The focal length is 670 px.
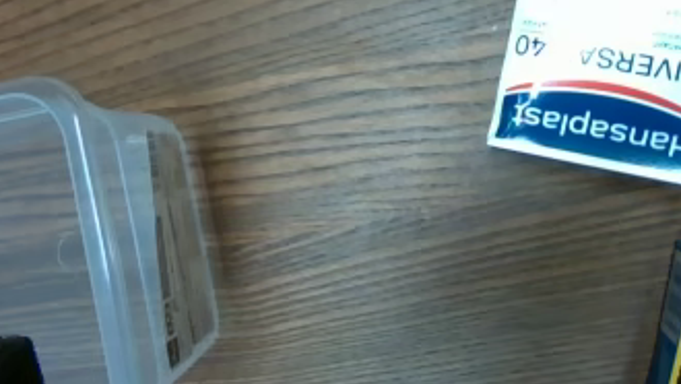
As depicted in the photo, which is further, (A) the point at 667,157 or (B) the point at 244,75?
(B) the point at 244,75

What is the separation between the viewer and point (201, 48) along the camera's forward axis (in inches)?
12.14

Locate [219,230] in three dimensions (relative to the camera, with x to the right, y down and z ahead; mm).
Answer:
(-56, 17, 315)

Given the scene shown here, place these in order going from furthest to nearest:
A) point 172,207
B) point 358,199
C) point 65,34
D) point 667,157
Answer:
1. point 65,34
2. point 358,199
3. point 172,207
4. point 667,157

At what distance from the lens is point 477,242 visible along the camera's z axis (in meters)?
0.290

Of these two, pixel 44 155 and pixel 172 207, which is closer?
pixel 172 207

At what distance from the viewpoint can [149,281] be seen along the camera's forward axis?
241 millimetres

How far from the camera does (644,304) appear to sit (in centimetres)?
27.8

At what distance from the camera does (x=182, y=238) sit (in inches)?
11.10

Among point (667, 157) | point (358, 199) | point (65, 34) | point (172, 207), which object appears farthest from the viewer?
point (65, 34)

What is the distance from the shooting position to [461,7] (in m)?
0.282

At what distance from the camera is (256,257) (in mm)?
312

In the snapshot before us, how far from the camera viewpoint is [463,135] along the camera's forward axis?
0.287 metres

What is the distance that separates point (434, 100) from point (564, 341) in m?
0.116

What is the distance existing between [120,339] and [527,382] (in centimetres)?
17.0

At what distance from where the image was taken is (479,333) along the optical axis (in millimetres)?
294

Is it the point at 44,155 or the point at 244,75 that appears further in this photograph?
the point at 44,155

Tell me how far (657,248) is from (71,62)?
0.279 m

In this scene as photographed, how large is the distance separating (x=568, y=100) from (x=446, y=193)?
0.072 metres

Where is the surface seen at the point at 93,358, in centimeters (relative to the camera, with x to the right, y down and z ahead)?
(-11.9, 8.0, 33.3)

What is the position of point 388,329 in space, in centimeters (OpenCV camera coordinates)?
(2.2, 6.0, 30.2)

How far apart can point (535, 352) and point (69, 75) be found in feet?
0.824

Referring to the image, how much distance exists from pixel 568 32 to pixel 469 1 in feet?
0.184
